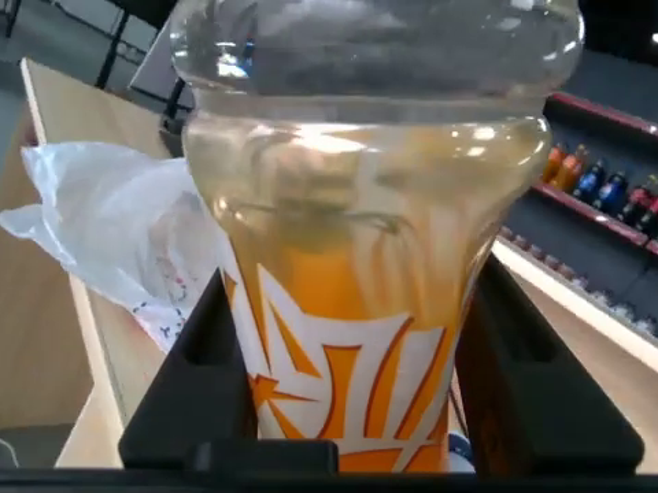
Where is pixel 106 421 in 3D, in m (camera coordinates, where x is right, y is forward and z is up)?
(-0.139, 0.277, -0.109)

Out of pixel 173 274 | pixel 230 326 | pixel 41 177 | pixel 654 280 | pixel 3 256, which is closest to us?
pixel 230 326

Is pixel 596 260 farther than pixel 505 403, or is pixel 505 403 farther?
pixel 596 260

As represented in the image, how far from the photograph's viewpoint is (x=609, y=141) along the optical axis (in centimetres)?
207.1

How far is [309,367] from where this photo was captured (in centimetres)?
7.6

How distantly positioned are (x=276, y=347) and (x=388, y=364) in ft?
0.063

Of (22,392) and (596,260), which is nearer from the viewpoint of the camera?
(22,392)

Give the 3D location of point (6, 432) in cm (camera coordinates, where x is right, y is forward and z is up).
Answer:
(-86.0, 118.1, -49.5)

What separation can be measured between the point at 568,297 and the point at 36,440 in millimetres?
1343

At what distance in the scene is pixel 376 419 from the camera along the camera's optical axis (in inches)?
3.22

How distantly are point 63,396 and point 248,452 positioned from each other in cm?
145.3

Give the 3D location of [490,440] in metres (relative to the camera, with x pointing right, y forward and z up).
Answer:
(0.029, 0.082, -0.035)

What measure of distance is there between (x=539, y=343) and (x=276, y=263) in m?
0.052

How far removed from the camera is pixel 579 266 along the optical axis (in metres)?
2.151

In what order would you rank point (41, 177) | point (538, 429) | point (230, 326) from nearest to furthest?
1. point (538, 429)
2. point (230, 326)
3. point (41, 177)

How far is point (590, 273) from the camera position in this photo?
2116 mm

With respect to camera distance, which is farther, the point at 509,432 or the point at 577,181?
the point at 577,181

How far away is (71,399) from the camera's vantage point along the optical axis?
127.3 centimetres

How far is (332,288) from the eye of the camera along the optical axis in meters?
0.070

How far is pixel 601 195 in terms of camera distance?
76.71 inches

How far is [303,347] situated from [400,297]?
0.018 meters

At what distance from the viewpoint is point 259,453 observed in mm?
63

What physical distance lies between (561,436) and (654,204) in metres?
2.154
